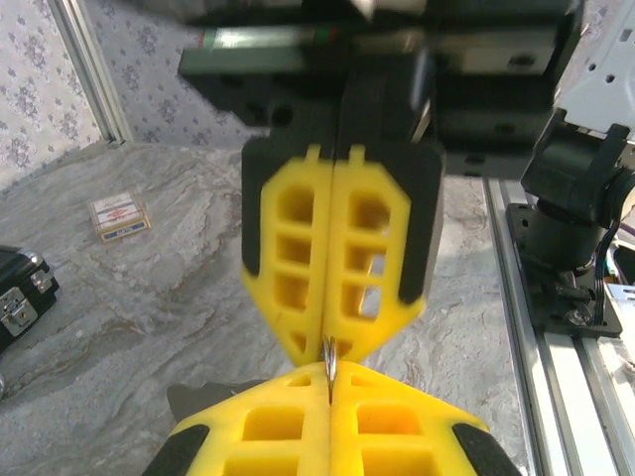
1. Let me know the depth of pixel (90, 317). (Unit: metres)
0.377 metres
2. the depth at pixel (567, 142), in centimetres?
31.6 centimetres
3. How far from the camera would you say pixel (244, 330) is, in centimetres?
35.5 centimetres
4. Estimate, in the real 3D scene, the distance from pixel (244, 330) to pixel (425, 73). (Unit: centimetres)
30.7 centimetres
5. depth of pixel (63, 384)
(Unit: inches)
12.6 inches
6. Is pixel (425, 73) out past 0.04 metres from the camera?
yep
